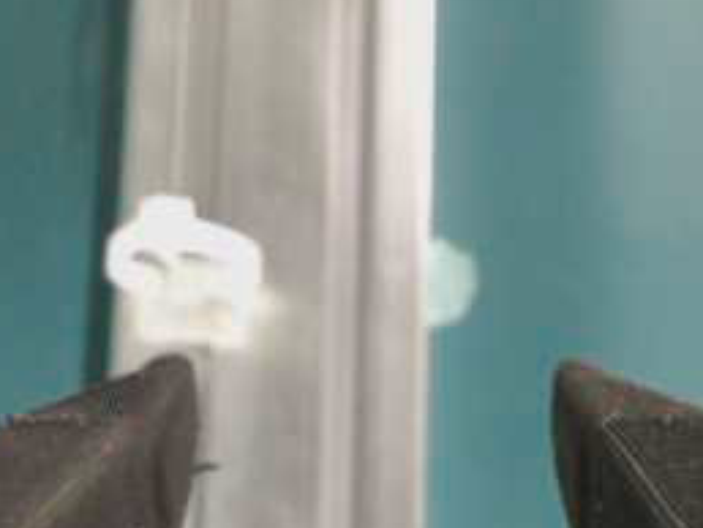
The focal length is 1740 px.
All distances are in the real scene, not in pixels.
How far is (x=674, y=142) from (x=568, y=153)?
0.023 metres

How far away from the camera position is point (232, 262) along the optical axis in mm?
327

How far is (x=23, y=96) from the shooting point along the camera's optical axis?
0.367 m

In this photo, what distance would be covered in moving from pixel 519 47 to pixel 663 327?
68 mm

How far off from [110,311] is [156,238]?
0.164 ft

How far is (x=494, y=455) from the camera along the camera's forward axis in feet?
1.148

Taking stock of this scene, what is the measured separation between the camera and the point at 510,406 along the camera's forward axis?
35.3cm

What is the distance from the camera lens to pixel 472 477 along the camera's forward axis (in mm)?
349

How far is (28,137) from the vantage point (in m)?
0.364

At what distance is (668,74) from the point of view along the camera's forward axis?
0.372m

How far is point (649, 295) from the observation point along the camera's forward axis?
1.179 ft

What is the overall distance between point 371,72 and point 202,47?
0.115 feet

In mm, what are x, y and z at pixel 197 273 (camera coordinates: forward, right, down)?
(327, -29, 2)

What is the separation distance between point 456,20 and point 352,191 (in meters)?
0.050

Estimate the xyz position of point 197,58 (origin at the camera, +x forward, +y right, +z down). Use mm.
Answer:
(359, -32, -42)

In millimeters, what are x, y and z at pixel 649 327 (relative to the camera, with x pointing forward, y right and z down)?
(358, 62, 13)

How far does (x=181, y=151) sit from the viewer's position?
35.3 centimetres

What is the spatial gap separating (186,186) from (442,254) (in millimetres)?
55
